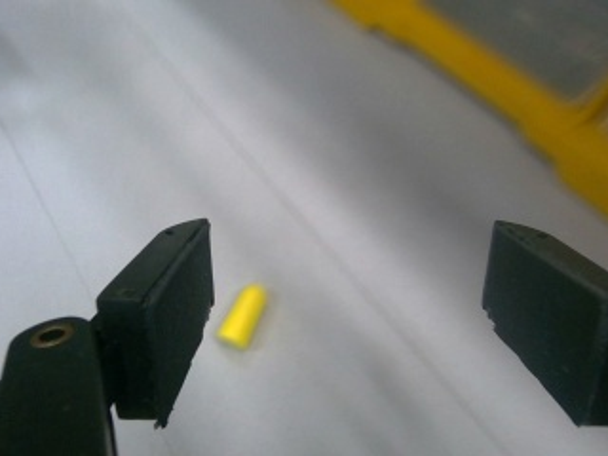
<question>What's the z-distance of the plug located at (244,316) from the camera? No need to be exact. Say it as you would aloud.</question>
<answer>sixteen centimetres</answer>
<question>is the camera less than 12 centimetres away from the surface at (276,354)
Answer yes or no.</question>
<answer>no</answer>
<question>How far is the plug located at (244,316) to the surface at (276,354)? No need to be exact. Say it as you would aloud.</question>
<answer>two centimetres</answer>
<question>Can you tell how far the surface at (303,341) is from the camera? No need to be exact. Say it as you would aloud.</question>
<answer>sixteen centimetres</answer>
<question>Of the two, the surface at (550,333) and the surface at (323,268), which is closest to the camera?</question>
<answer>the surface at (550,333)</answer>
<question>What is the Euclidean distance between the surface at (303,341) and the surface at (268,253)? No need to be exact. Say it as you would aloud.</question>
<answer>four centimetres</answer>
<question>Looking at this photo, what's the depth of the surface at (301,417)? No need to be exact. Say it as you would aloud.</question>
<answer>fifteen centimetres</answer>
<question>Not the pixel distance, the real one: how far is the surface at (449,82) from the surface at (301,417)? No need to be exact. Say it as you would aloud.</question>
<answer>nineteen centimetres</answer>
